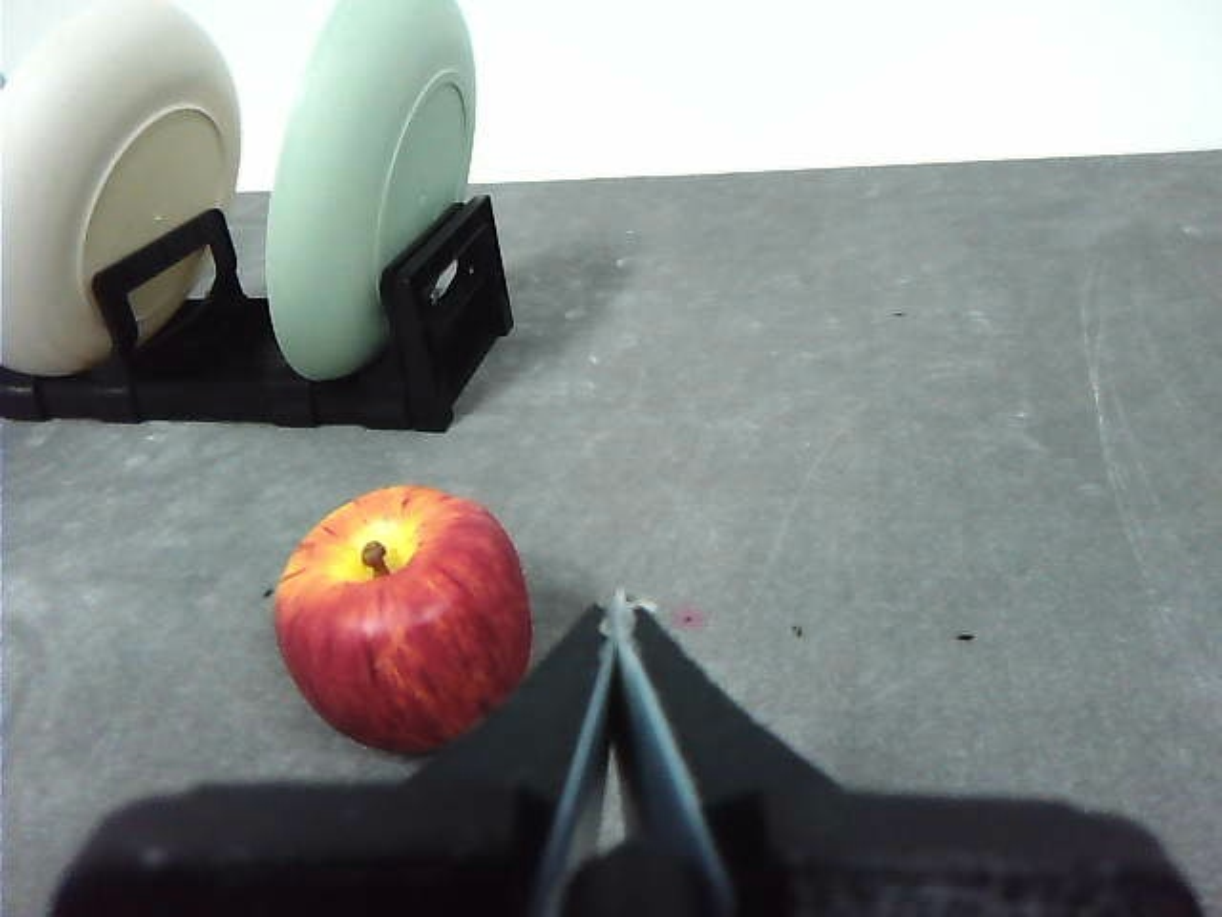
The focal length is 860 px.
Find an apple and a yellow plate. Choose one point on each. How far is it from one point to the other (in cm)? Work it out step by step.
Apple: at (405, 616), depth ≈ 22.3 cm
Yellow plate: at (105, 182), depth ≈ 38.5 cm
Gap across the image ≈ 23.9 cm
Depth gap = 38.5 − 22.3 = 16.2 cm
Distance = √(gap across the image² + depth gap²) = √(23.9² + 16.2²) = 28.9 cm
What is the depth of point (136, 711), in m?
0.28
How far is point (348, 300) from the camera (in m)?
0.37
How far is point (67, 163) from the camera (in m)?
0.36
